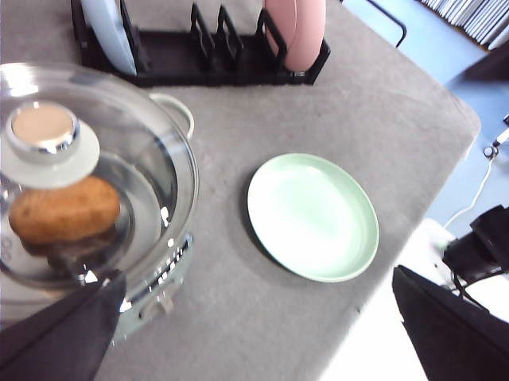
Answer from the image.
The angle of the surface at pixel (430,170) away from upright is 90°.
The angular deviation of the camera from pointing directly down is 37°.
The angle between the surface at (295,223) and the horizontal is 1°.
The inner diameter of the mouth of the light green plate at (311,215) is 20 centimetres.
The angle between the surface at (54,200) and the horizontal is 24°.
